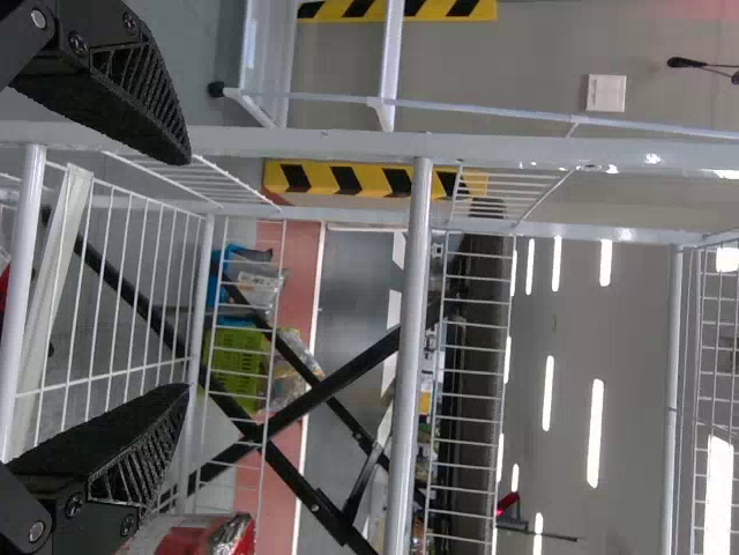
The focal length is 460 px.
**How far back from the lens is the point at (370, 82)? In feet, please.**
5.4

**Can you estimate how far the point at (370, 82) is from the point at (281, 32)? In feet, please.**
1.2

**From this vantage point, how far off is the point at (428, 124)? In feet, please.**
5.2

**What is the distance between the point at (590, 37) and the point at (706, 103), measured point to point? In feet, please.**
1.4

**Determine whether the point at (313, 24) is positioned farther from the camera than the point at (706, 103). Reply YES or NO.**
YES

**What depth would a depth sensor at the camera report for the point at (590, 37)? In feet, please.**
5.0

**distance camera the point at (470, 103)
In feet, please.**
5.1

